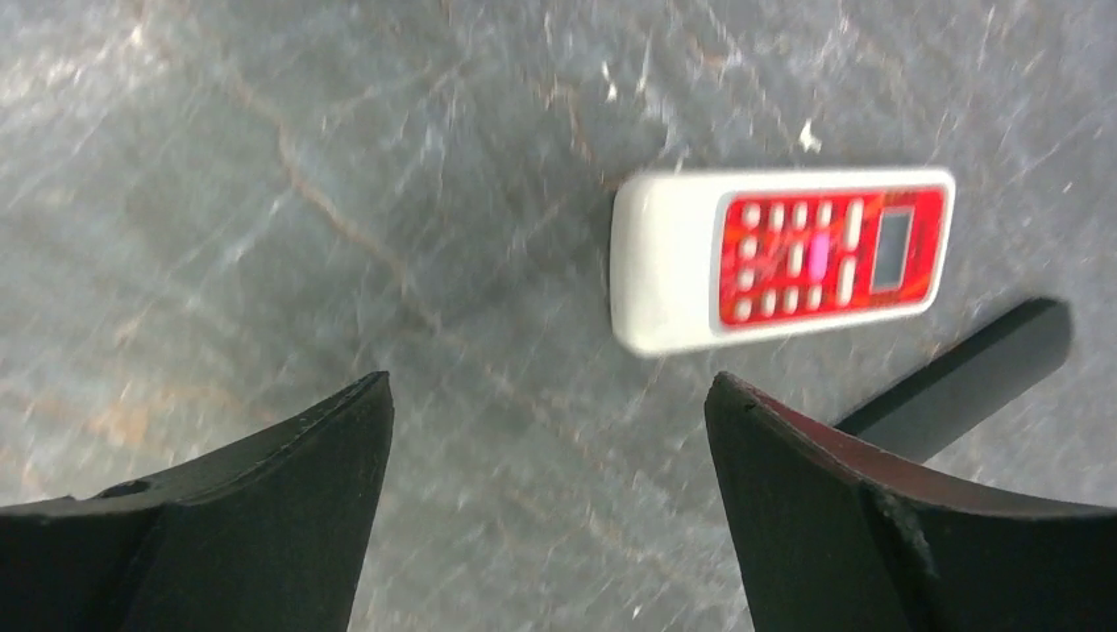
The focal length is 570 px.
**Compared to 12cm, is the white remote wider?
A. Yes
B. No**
B. No

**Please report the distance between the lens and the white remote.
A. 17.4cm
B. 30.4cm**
A. 17.4cm

